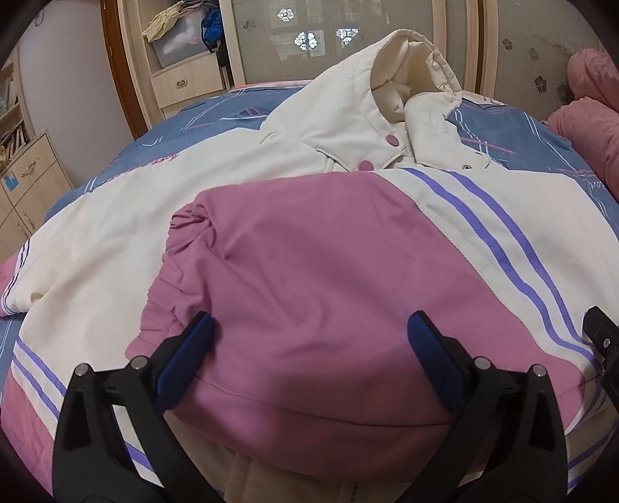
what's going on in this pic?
A pink and white jacket with purple stripes lies on a blue-covered bed, with black gripper fingers reaching in at the bottom.
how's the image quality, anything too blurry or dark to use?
The jacket is clear and evenly lit, with only the corners of the frame dark.
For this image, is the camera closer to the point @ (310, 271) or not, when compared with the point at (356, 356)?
No.
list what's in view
jacket, bed, gripper fingers, drawers, cabinets, pink bedding
